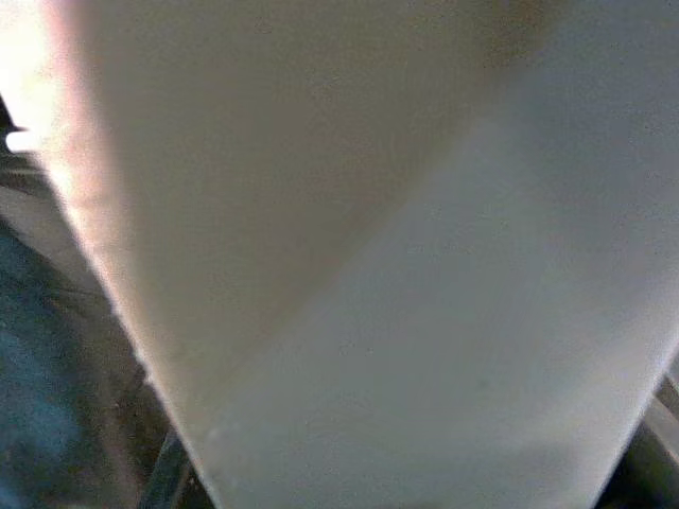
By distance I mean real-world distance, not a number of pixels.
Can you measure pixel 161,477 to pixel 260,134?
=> 0.05 m
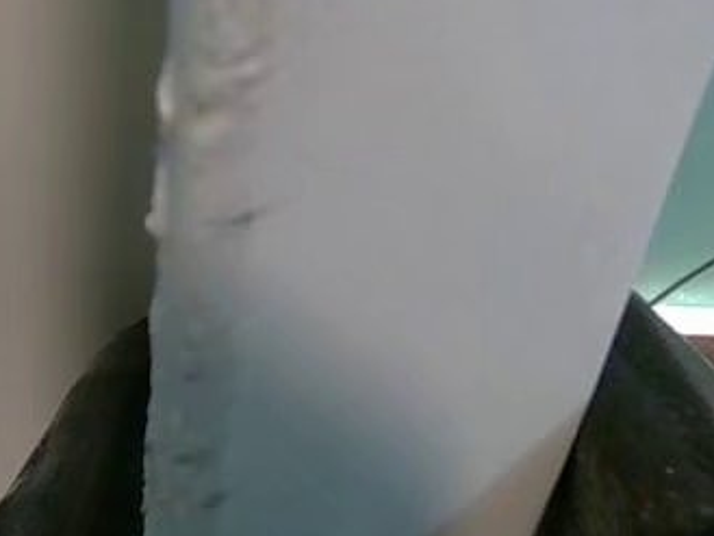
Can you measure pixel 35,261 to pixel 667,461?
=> 0.06 m
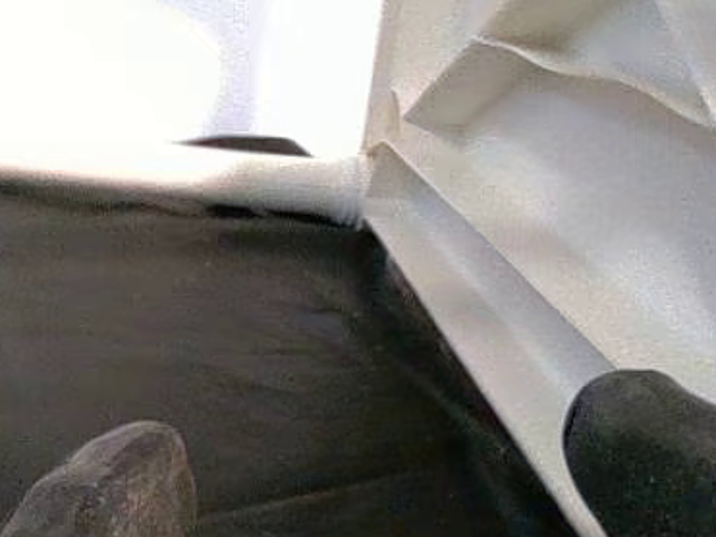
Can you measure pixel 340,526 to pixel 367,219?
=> 0.26 m
